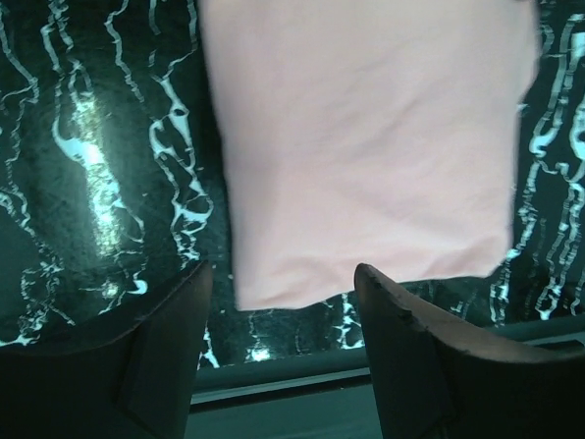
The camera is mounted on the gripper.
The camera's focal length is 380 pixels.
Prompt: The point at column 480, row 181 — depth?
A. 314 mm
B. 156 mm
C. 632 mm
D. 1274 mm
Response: A.

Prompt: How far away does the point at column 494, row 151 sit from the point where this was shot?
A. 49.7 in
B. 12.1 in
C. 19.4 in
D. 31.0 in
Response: B.

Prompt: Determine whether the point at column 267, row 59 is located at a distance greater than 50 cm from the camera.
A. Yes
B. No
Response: B.

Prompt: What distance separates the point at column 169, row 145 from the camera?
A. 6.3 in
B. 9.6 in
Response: B.

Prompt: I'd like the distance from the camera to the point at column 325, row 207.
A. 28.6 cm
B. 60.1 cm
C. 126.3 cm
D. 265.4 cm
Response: A.

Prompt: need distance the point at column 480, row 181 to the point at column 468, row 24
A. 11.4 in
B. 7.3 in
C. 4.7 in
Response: C.

